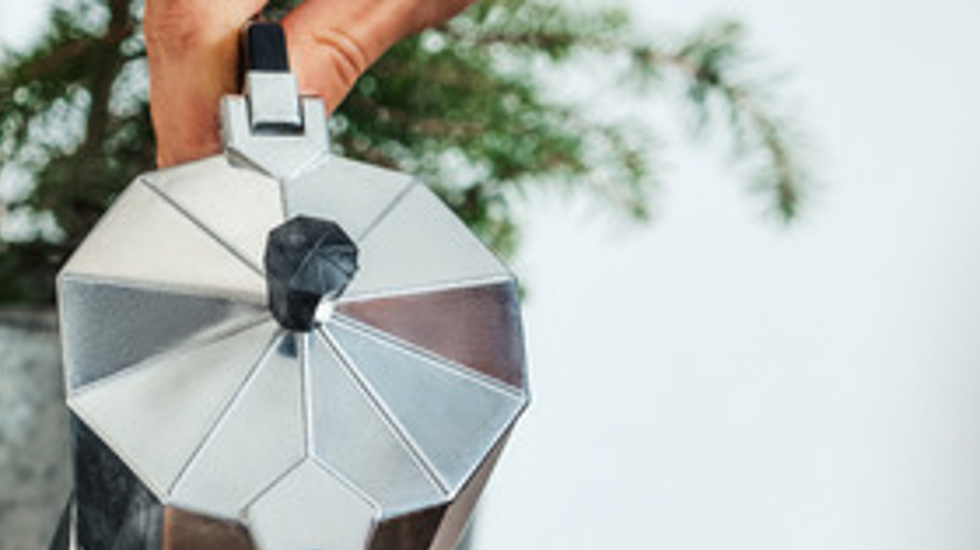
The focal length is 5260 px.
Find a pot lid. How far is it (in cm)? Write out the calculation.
Position in the image: (292, 338)
Edges: (92, 229), (495, 446)
Apparent size = √((495 − 92)² + (446 − 229)²) = 458 px
Actual size ≈ 9.5 cm
Distance from the camera = focal length × actual size ÷ apparent size = 5260 × 9.5 ÷ 458 = 109.1 cm
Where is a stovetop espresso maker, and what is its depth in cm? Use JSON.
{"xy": [260, 474], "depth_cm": 107.4}
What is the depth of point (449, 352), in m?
1.112
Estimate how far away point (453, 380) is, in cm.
111.1
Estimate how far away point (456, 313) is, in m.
1.115
